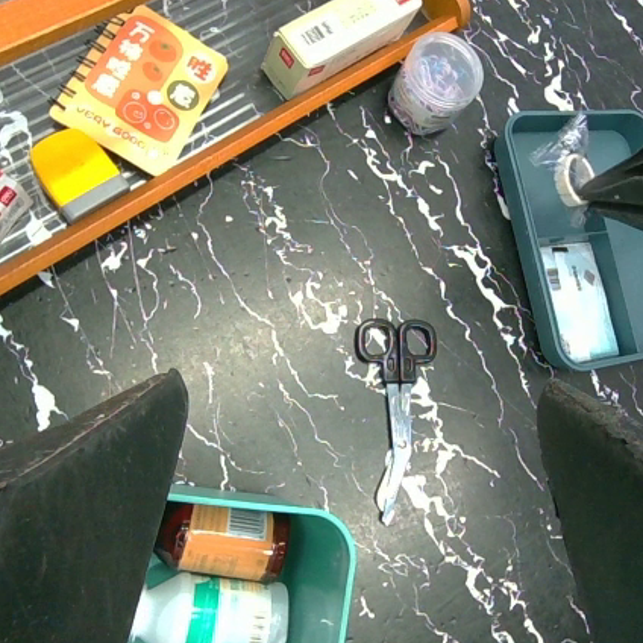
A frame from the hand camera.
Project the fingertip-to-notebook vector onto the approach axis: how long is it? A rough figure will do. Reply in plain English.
The along-axis distance from the fingertips to the notebook works out to 12 inches.
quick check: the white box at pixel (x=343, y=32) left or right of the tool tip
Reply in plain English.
Horizontally, the white box is offset from the gripper to the left.
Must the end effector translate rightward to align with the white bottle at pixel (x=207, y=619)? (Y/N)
N
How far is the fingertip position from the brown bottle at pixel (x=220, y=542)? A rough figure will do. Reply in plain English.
The gap between the jaw tips and the brown bottle at pixel (x=220, y=542) is about 9 inches.
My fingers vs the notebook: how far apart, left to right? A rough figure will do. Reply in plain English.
The left/right gap between the gripper fingers and the notebook measures 6 inches left.
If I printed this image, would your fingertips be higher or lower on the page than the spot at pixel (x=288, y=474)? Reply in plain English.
In the image, the fingertips appear higher than the spot at pixel (x=288, y=474).
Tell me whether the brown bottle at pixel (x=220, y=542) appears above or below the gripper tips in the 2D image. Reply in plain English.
The brown bottle at pixel (x=220, y=542) appears below the gripper tips in the 2D image.
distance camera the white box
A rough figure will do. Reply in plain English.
The distance between the lens and the white box is 16 inches.
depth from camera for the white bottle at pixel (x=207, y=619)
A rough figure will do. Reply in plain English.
From the lens, the white bottle at pixel (x=207, y=619) is about 13 inches away.
